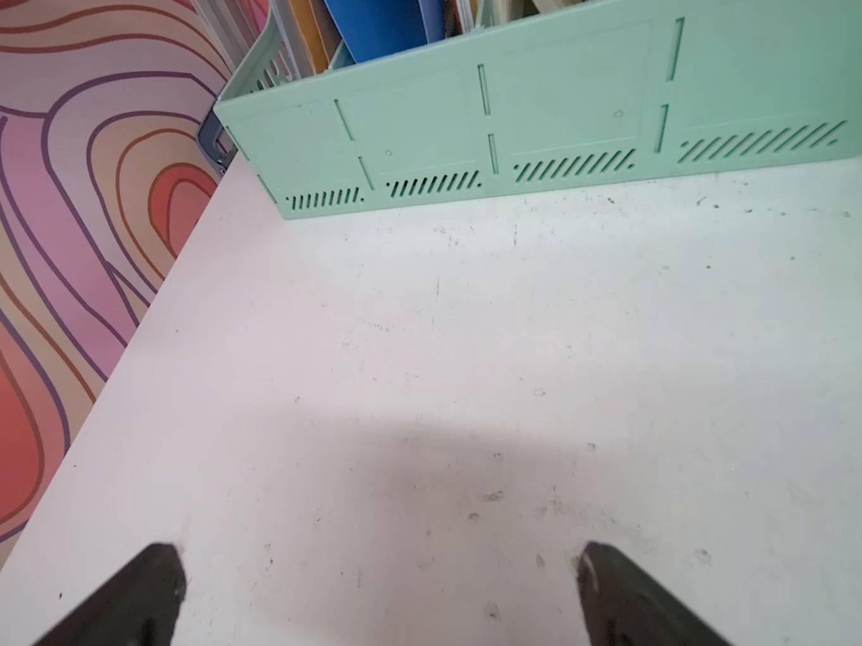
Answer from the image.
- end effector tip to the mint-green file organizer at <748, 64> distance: 9 in
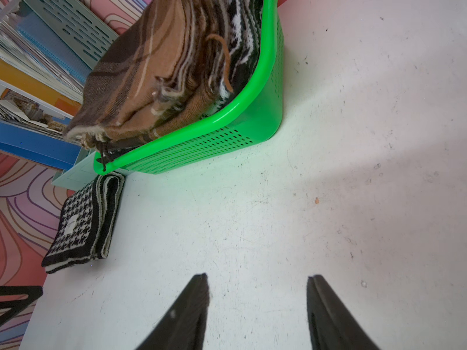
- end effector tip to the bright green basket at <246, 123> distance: 6 in
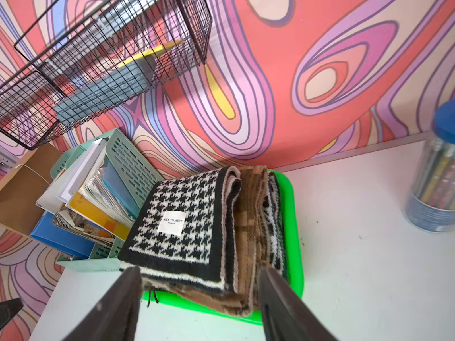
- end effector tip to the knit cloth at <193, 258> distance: 8 in
